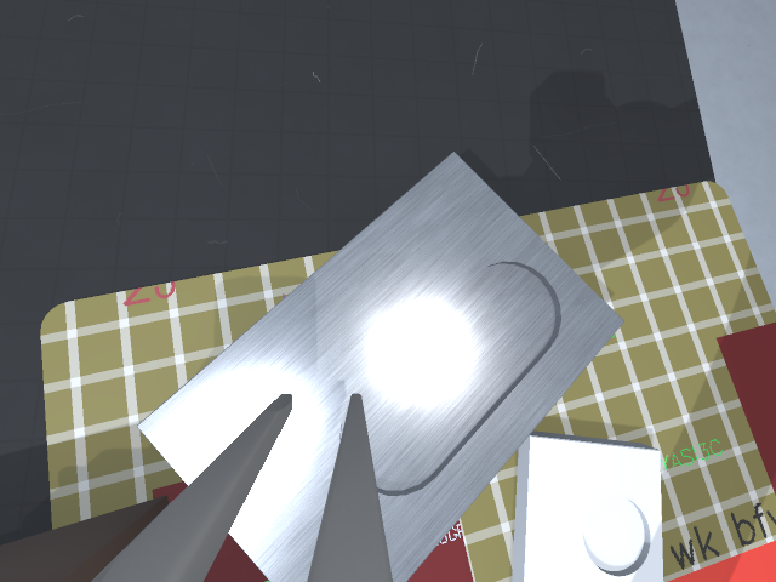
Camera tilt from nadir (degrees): 11 deg
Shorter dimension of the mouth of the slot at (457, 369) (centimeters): 4.8 cm
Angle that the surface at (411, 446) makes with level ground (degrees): 0 deg
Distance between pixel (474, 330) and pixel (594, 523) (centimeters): 11.0 cm
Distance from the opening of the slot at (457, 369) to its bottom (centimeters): 0.4 cm
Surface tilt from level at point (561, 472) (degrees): 0 deg
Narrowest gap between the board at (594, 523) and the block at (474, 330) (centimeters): 0.8 cm
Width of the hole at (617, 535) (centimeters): 3.4 cm
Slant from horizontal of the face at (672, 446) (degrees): 0 deg
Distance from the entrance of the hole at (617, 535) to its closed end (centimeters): 0.3 cm
